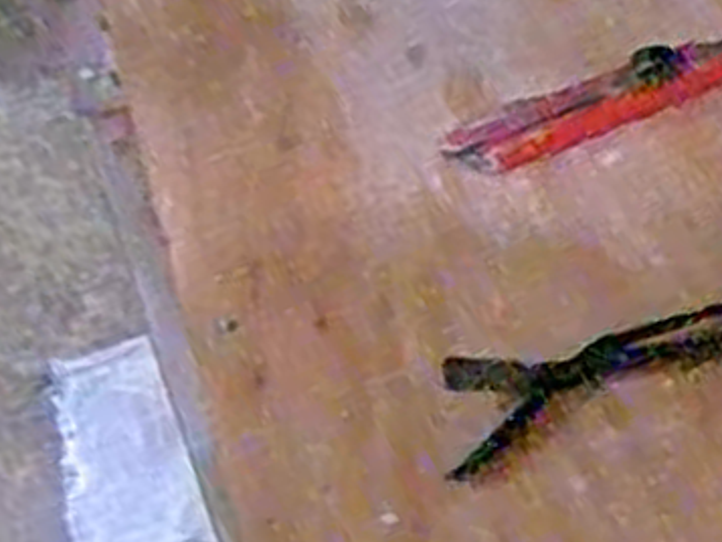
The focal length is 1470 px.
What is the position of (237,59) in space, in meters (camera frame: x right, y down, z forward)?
(-0.056, -0.099, 0.705)

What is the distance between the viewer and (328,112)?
2.033 feet

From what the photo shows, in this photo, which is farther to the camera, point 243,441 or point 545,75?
point 545,75

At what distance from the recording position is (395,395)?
510 mm

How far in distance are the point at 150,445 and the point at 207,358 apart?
3.234ft

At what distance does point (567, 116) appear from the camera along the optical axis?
59.2 centimetres

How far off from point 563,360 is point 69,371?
1.15 m

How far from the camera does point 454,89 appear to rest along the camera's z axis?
606 millimetres

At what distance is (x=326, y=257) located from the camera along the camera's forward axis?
22.32 inches

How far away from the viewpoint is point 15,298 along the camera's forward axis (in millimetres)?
1786

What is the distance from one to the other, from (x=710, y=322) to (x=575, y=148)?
0.350 ft

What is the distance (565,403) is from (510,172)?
119mm

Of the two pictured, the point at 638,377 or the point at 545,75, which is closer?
the point at 638,377

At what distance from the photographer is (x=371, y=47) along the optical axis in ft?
2.10

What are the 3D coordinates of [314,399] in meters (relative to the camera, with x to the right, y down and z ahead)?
(-0.015, 0.044, 0.517)

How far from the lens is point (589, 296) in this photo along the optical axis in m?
0.52

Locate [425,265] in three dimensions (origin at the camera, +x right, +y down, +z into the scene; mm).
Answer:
(25, -2, 550)

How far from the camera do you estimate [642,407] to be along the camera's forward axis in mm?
490

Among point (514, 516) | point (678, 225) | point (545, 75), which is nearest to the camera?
point (514, 516)

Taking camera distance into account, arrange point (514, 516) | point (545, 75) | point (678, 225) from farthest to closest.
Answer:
point (545, 75) > point (678, 225) > point (514, 516)

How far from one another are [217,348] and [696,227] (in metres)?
0.18

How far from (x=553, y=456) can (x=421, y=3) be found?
256mm
